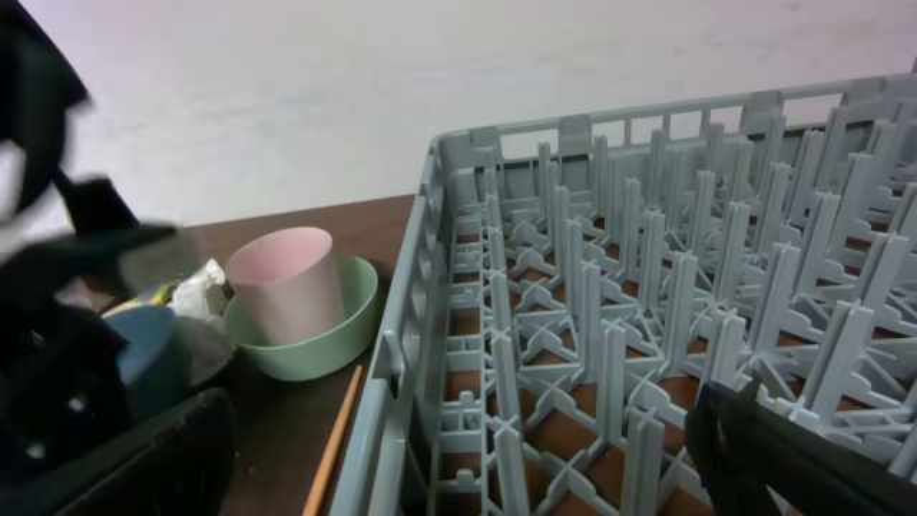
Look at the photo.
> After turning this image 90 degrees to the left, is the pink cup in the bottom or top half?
bottom
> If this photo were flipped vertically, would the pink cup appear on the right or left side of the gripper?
left
